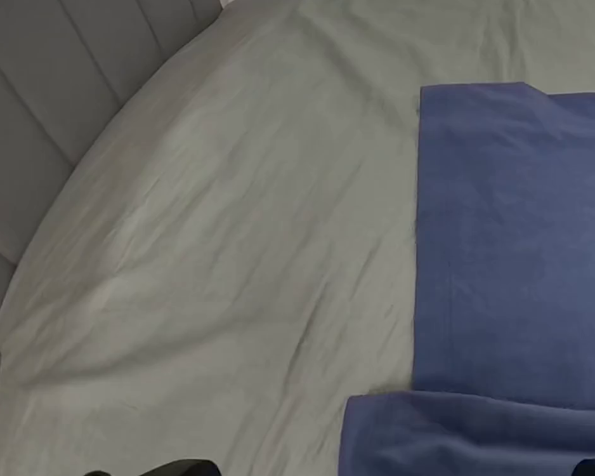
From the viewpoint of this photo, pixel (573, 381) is 4.7 inches away.
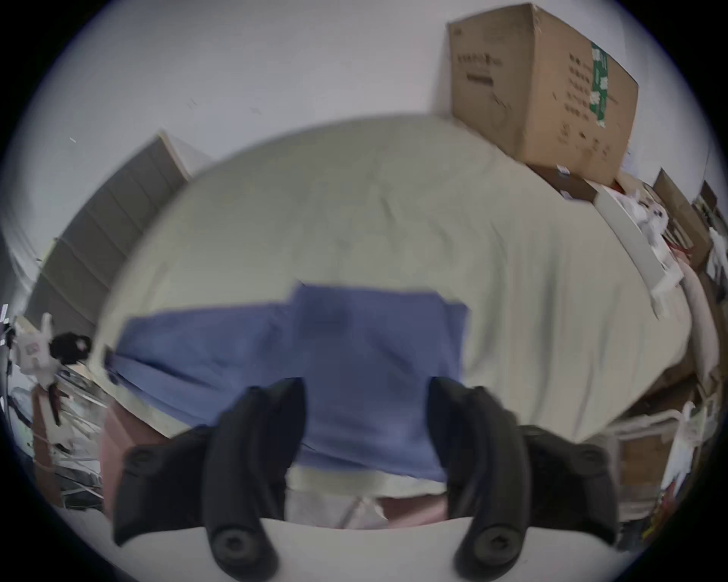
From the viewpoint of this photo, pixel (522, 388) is 6.7 inches away.
